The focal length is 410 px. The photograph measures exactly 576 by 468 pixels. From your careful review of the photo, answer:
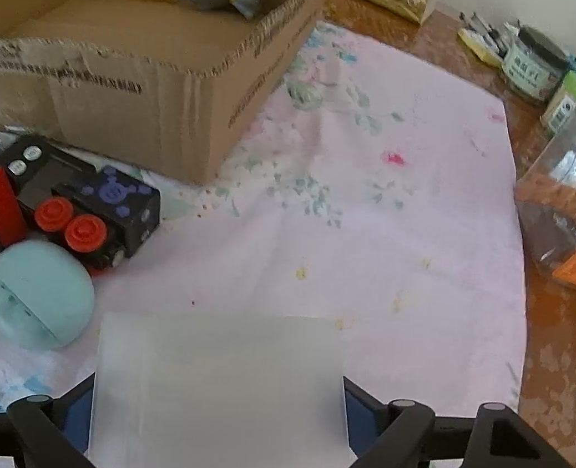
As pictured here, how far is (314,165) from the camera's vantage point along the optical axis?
0.865 ft

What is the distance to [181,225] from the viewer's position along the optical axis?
0.710 feet

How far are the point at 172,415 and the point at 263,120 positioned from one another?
0.22 meters

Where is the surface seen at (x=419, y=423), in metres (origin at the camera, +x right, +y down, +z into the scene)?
(0.030, 0.040, 0.081)

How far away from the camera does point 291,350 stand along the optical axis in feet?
0.40

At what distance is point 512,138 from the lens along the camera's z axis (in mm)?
362

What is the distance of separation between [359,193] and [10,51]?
224 mm

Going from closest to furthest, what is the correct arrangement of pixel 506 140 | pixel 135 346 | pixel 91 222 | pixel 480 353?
pixel 135 346 < pixel 91 222 < pixel 480 353 < pixel 506 140

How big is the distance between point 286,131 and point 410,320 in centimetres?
14.7

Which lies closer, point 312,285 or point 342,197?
point 312,285

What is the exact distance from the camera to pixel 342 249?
0.755 feet

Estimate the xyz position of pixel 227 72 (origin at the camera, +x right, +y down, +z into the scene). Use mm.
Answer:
(-26, -76, 181)

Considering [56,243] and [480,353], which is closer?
[56,243]

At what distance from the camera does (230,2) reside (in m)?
0.34

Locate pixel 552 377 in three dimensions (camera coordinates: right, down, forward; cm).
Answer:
(17.7, 8.4, 21.6)

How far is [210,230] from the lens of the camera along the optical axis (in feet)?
0.72

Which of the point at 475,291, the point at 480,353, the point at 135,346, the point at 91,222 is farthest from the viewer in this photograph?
the point at 475,291

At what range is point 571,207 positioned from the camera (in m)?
0.26

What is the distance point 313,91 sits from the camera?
0.31 m

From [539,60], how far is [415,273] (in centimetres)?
35.6

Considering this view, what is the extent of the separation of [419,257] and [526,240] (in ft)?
0.36

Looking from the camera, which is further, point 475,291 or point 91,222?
point 475,291

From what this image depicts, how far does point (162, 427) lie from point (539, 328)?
0.24m
